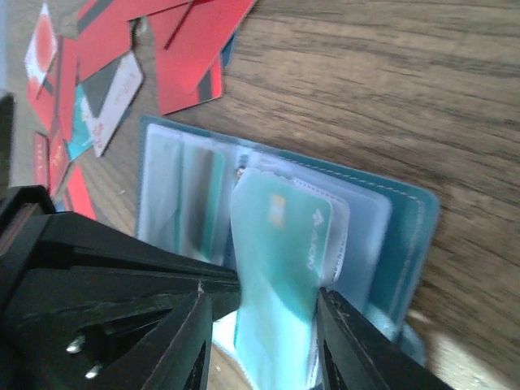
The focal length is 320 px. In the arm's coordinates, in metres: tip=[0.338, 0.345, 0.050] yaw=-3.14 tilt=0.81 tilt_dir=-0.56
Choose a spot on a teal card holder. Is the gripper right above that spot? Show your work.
Teal card holder: pixel (407, 219)
Where the gripper would land: (291, 297)
Offset right in the picture ≈ 0.031 m
Offset up in the picture ≈ 0.027 m
Picture right, in the arm's axes = (cos(yaw), sin(yaw)) = (cos(-3.14), sin(-3.14)) = (-1.000, -0.002)
Picture up, in the arm's axes = (-sin(yaw), cos(yaw)) = (0.002, -1.000)
Move = offset right · picture right + offset up · picture up = 0.031 · (-1.000, -0.002) + 0.027 · (0.002, -1.000) = (-0.031, -0.027) m
Target = tip + move = (0.338, 0.345) + (-0.031, -0.027) = (0.307, 0.318) m
Length of the move = √((-0.031)² + (-0.027)²) = 0.041 m
Lined up (within 0.02 m)? 0.041 ≥ 0.02, so no
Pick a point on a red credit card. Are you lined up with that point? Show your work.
Red credit card: pixel (210, 23)
Where the gripper would land: (291, 297)
Offset right in the picture ≈ -0.057 m
Offset up in the picture ≈ 0.112 m
Picture right, in the arm's axes = (cos(yaw), sin(yaw)) = (cos(-3.14), sin(-3.14)) = (-1.000, -0.002)
Picture up, in the arm's axes = (-sin(yaw), cos(yaw)) = (0.002, -1.000)
Move = offset right · picture right + offset up · picture up = -0.057 · (-1.000, -0.002) + 0.112 · (0.002, -1.000) = (0.057, -0.112) m
Target = tip + move = (0.338, 0.345) + (0.057, -0.112) = (0.395, 0.233) m
Length of the move = √(0.057² + (-0.112)²) = 0.126 m
Lined up (within 0.02 m)? 0.126 ≥ 0.02, so no
